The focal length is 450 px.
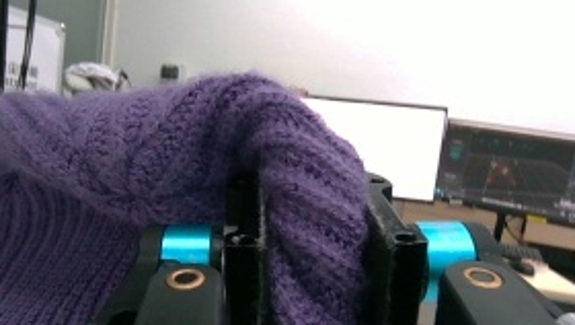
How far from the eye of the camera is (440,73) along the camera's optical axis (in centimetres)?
301.8

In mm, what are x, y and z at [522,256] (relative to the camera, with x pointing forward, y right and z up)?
(1662, 856, -343)

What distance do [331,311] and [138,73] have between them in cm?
379.1

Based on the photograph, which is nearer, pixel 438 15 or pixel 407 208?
pixel 407 208

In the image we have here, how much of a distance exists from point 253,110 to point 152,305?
0.135 feet

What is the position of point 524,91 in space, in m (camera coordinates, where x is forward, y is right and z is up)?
(2.895, 1.468, 0.436)

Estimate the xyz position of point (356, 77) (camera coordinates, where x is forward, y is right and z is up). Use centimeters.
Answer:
(316.4, 46.9, 58.5)

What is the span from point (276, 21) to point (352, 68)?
0.65m

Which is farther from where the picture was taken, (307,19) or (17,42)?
(307,19)

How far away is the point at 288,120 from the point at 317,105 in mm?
1703

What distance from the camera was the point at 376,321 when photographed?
8.2cm

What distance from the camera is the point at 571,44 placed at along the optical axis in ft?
9.25

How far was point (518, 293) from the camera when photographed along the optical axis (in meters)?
0.07

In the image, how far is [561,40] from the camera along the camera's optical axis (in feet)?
9.29

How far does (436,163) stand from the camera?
174.1 cm

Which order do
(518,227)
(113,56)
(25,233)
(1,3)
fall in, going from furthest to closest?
1. (113,56)
2. (518,227)
3. (1,3)
4. (25,233)

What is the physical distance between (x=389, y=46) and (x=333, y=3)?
0.49 metres

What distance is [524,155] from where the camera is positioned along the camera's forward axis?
1735mm

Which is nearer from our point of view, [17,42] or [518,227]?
[17,42]

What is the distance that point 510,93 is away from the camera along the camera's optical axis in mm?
2917

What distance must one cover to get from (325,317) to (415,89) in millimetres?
3144

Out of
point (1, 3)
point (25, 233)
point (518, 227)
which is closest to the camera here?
point (25, 233)

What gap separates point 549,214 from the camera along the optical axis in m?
1.70
